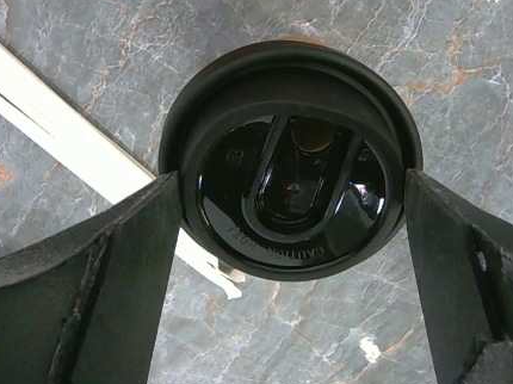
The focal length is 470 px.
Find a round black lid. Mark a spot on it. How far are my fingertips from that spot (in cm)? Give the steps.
Where the fingertips would meet: pixel (292, 183), depth ≈ 14.9 cm
Round black lid: pixel (291, 177), depth ≈ 14.9 cm
Ahead = object depth - fingertip depth = 14.9 - 14.9 = 0.0 cm
Right of the fingertips ≈ 0.0 cm
Down from the fingertips ≈ -0.2 cm
Total distance = √(ahead² + right² + down²) = √(0.0² + 0.0² + (-0.2)²) = 0.2 cm
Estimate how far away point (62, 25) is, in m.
0.23
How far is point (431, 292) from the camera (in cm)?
11.9
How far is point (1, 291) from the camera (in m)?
0.06
